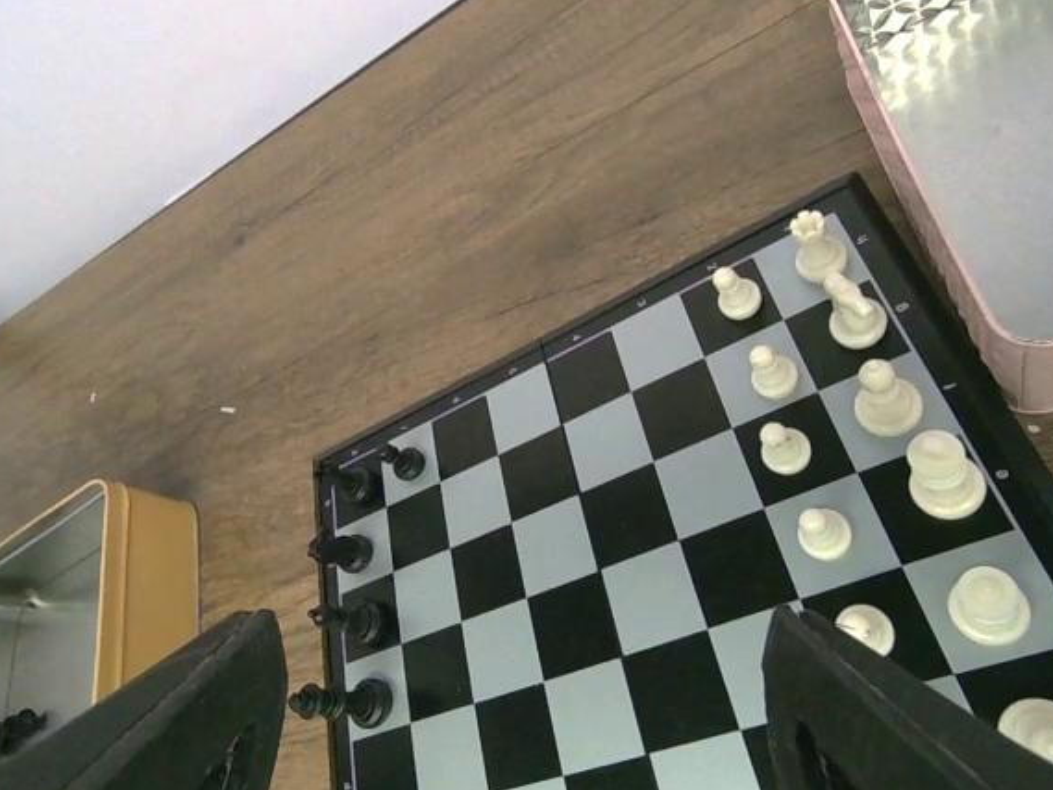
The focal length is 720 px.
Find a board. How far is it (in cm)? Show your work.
Position in the image: (591, 554)
Edges: (329, 646), (1030, 446)
Size in the image = sqrt((1030 - 329)^2 + (646 - 446)^2) = 729 px
Physical size: about 27.8 cm
Distance from the camera = focal length * physical size / size in the image = 720 * 27.8 / 729 = 27.5 cm
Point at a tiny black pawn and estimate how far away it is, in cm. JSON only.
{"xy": [406, 461], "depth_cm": 32.9}
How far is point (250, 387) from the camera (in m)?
0.457
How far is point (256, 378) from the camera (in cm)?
45.8
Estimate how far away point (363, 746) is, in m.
0.295
